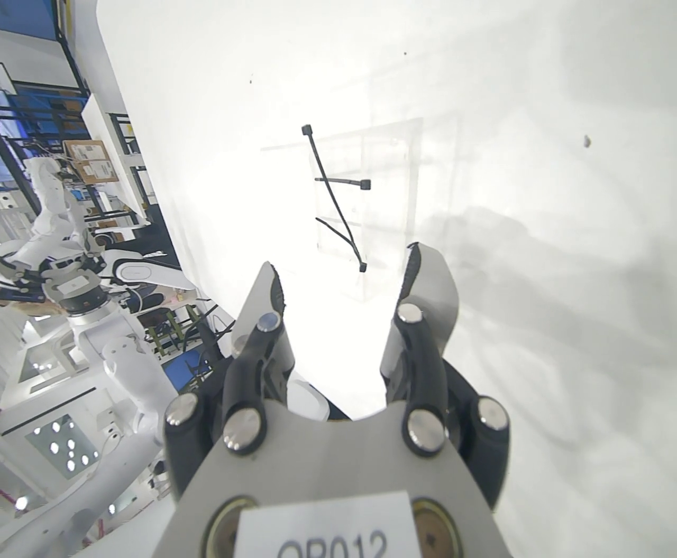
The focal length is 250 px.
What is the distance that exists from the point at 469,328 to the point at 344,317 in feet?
0.373

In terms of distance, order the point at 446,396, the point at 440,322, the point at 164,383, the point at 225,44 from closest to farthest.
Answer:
the point at 446,396 < the point at 440,322 < the point at 225,44 < the point at 164,383

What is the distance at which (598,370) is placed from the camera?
111 mm

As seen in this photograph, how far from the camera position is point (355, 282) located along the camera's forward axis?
205 millimetres

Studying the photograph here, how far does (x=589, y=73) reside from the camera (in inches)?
3.36

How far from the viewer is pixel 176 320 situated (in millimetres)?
3784

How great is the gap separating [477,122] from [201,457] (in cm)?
16.2

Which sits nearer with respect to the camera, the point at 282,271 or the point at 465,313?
the point at 465,313

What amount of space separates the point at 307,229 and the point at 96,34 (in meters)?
4.265

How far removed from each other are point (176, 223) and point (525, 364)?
674mm

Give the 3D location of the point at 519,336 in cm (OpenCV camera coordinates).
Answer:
(9.6, 3.8, 12.9)

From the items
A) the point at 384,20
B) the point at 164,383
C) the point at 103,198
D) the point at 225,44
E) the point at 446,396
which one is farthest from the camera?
the point at 103,198

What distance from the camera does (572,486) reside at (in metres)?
0.134

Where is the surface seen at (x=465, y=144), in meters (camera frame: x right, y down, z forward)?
(0.061, -0.061, 0.119)

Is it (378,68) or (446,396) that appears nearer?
(446,396)

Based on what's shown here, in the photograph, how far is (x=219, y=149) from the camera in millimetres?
295

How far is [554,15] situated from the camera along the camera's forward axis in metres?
0.086

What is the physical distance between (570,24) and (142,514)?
739mm

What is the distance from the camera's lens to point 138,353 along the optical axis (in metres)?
0.525

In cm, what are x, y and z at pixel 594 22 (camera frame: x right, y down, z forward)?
(8.6, -8.4, 8.1)

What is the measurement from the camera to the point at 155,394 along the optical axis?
0.589m

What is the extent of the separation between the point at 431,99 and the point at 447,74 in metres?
0.011

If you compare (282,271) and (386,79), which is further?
(282,271)
